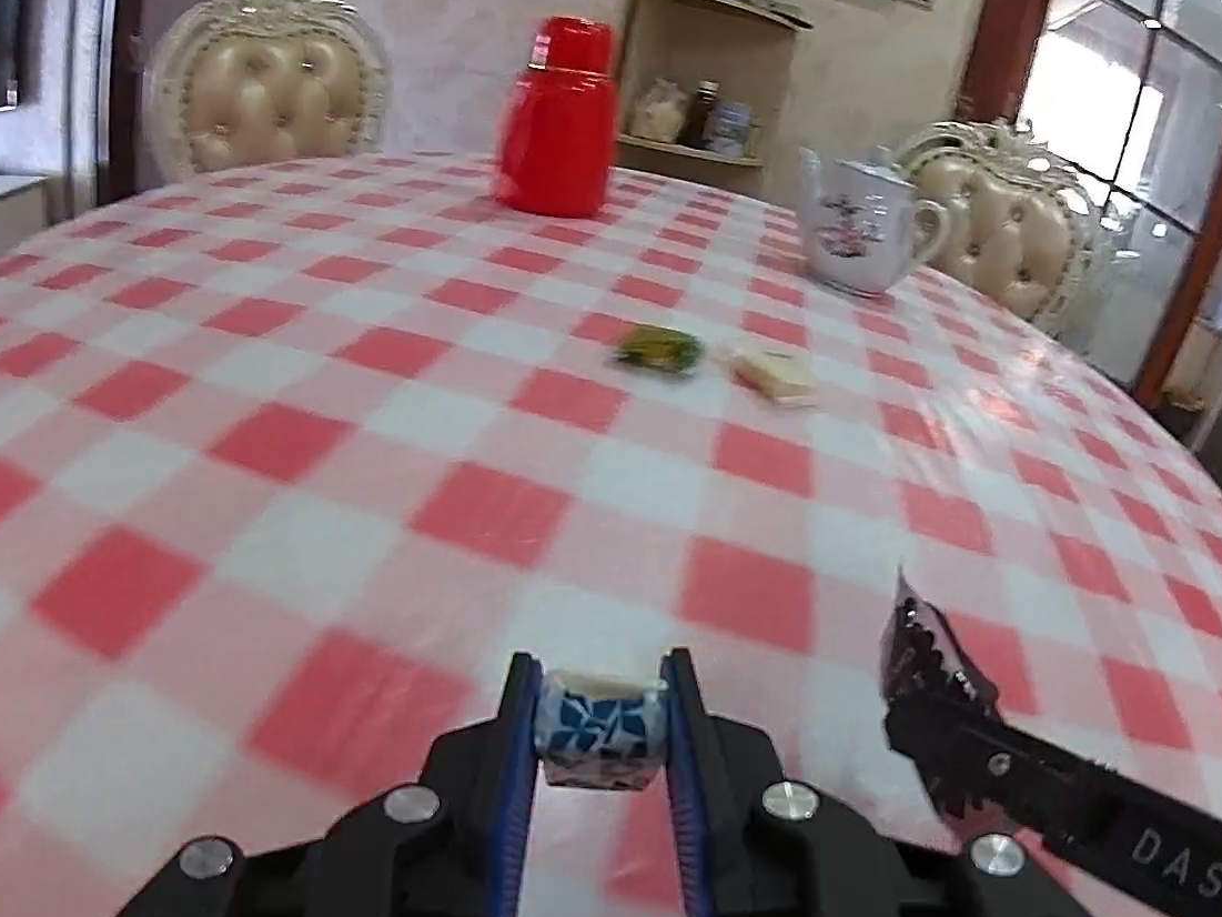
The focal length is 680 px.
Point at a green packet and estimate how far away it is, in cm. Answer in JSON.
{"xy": [660, 351], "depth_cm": 41.7}
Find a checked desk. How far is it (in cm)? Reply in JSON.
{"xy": [273, 441], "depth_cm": 29.0}
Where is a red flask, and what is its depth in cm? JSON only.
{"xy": [558, 113], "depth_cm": 64.3}
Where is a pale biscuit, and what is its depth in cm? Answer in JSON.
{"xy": [775, 375], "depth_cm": 42.2}
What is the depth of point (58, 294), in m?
0.384
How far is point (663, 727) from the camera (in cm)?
10.9
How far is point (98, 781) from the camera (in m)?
0.145
